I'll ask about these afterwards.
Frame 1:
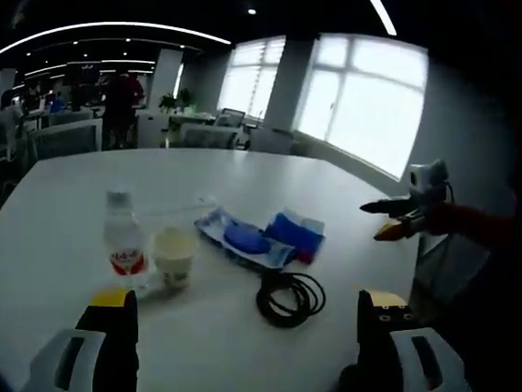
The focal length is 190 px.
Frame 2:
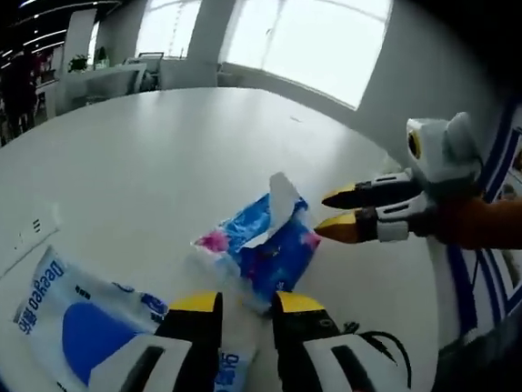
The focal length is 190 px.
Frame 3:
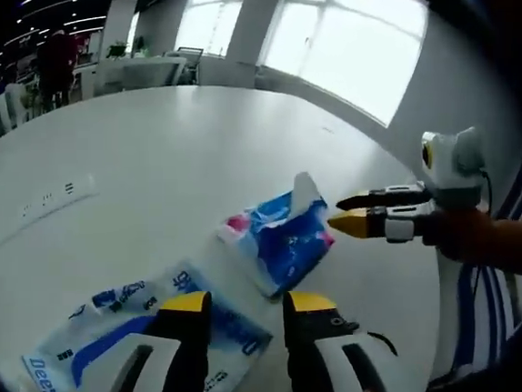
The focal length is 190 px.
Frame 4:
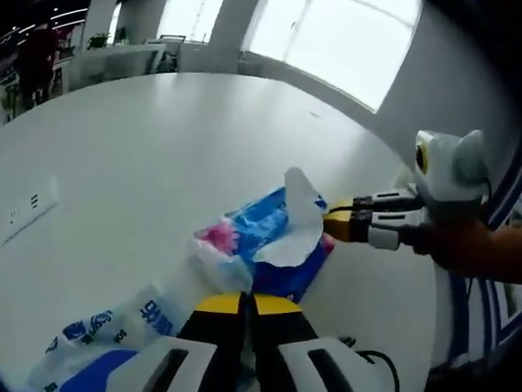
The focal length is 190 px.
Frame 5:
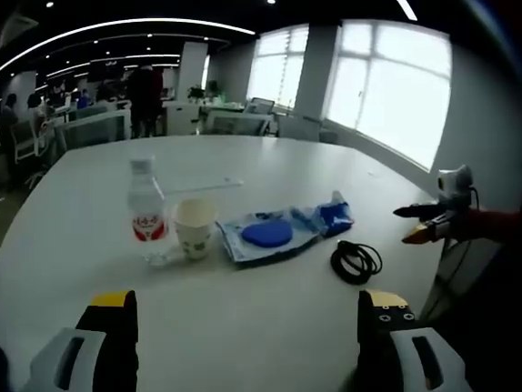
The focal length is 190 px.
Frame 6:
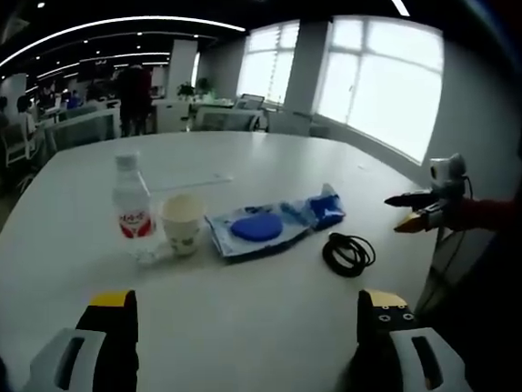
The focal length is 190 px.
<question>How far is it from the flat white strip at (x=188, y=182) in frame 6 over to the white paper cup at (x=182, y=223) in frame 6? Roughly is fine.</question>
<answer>1 ft</answer>
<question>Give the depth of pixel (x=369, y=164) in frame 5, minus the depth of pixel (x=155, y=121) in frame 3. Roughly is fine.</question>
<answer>2 ft</answer>
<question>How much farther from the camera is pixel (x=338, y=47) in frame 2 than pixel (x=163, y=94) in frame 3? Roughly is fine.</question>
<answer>3 ft</answer>
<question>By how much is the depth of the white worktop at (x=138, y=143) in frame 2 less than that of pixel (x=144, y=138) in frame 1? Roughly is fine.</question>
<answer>9 ft</answer>
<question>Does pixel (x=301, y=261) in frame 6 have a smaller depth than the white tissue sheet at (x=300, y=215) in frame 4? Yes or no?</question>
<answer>no</answer>
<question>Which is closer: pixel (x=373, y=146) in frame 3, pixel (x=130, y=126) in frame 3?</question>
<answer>pixel (x=130, y=126) in frame 3</answer>
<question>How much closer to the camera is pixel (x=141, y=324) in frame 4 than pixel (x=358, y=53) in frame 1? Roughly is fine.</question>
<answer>6 ft</answer>
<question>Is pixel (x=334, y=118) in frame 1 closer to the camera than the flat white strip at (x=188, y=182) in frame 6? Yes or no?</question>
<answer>no</answer>
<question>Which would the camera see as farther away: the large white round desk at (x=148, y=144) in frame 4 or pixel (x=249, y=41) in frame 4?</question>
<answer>pixel (x=249, y=41) in frame 4</answer>
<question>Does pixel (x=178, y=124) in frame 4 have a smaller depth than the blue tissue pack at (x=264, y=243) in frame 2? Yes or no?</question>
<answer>no</answer>
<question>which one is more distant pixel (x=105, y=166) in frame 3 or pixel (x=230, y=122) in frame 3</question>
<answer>pixel (x=230, y=122) in frame 3</answer>
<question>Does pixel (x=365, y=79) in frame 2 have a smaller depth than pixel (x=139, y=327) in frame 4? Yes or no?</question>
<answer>no</answer>
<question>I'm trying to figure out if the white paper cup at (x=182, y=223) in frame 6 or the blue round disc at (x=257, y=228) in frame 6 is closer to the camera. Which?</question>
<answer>the white paper cup</answer>
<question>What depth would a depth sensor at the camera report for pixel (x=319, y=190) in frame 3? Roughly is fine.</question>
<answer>1 ft</answer>
